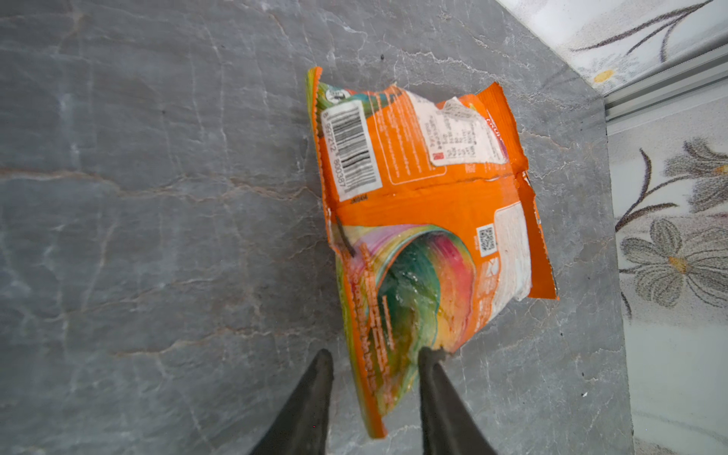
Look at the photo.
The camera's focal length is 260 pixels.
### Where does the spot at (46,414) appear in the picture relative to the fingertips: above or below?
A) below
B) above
A

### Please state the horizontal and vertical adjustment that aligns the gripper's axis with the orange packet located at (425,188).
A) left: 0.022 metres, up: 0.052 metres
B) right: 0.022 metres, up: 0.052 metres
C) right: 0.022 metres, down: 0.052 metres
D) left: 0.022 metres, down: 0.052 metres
B

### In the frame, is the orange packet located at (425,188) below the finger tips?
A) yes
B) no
B

